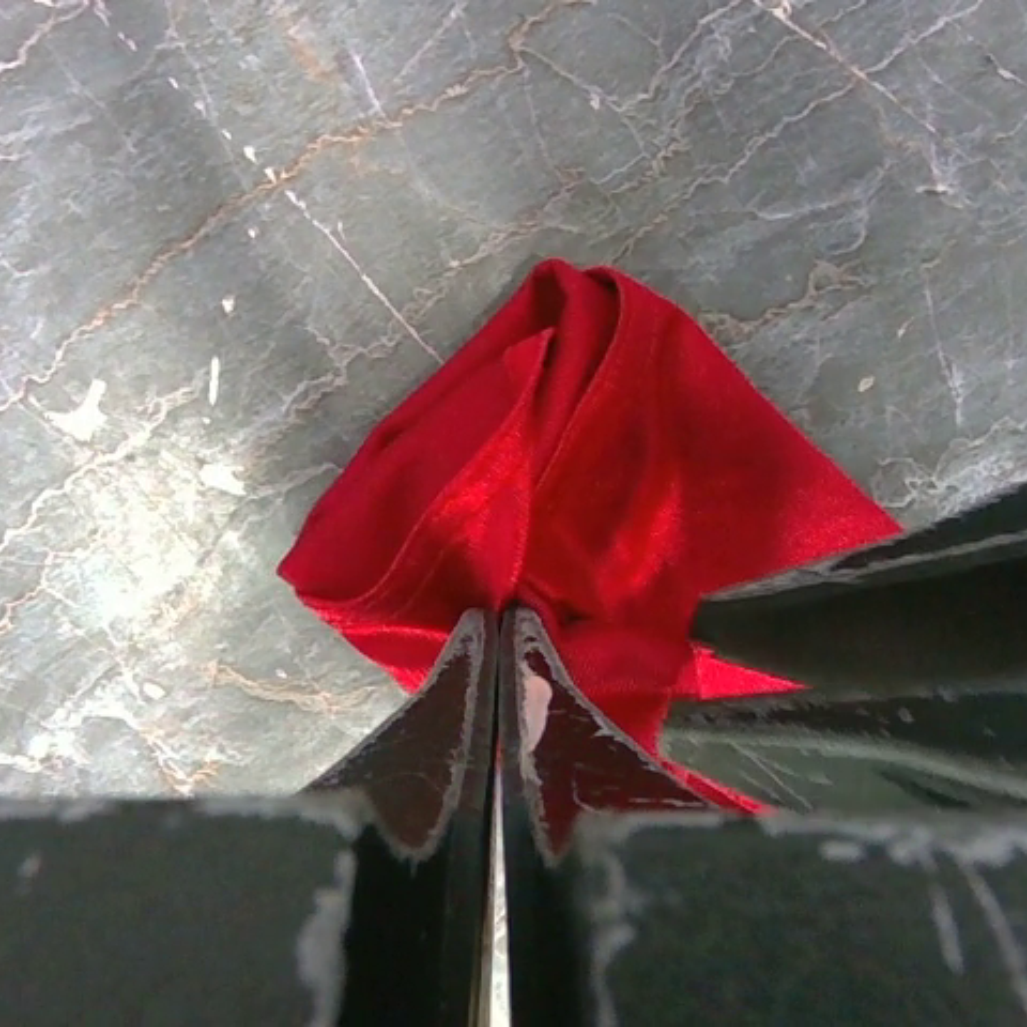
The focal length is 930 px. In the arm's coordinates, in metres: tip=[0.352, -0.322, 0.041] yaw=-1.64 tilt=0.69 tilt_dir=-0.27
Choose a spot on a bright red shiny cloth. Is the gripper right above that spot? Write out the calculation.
Bright red shiny cloth: at (587, 482)
Where the gripper would land: (476, 583)
Error right in the picture ≈ 0.018 m
Error up in the picture ≈ 0.021 m
Picture right, in the arm's axes = (cos(yaw), sin(yaw)) = (cos(-1.64), sin(-1.64)) = (-0.069, -0.998)
Picture up, in the arm's axes = (-sin(yaw), cos(yaw)) = (0.998, -0.069)
Move = error right · picture right + error up · picture up = 0.018 · (-0.069, -0.998) + 0.021 · (0.998, -0.069) = (0.020, -0.019) m
Goal = tip + move = (0.352, -0.322) + (0.020, -0.019) = (0.372, -0.341) m
Length of the move = √(0.020² + (-0.019)²) = 0.028 m
Lined up (within 0.02 m)? 0.028 ≥ 0.02, so no
